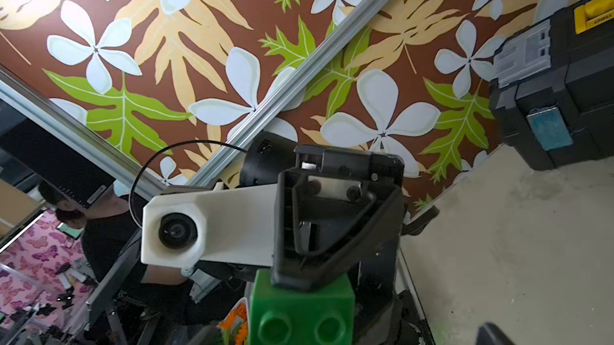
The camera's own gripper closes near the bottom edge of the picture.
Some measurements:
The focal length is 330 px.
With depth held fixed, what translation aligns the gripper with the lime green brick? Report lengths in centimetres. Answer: 1.4cm left / 0.2cm up.
